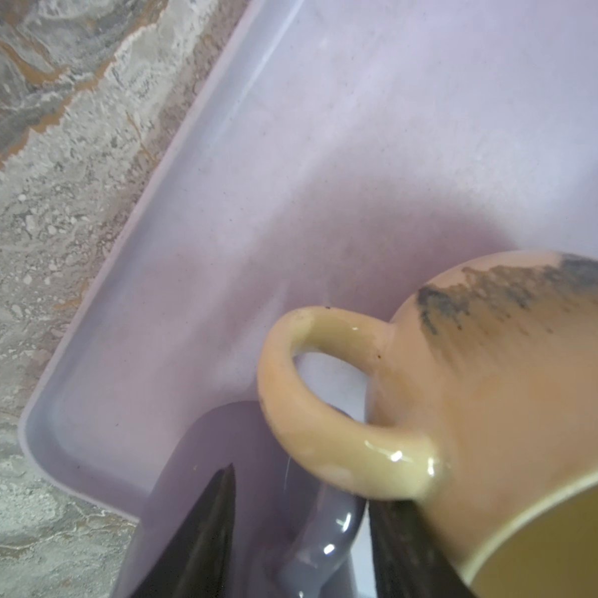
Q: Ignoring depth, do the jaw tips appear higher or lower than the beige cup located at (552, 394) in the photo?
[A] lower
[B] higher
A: [A]
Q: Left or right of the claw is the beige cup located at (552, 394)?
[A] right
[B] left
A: [A]
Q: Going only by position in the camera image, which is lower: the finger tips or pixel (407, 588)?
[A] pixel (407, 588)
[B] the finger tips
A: [A]
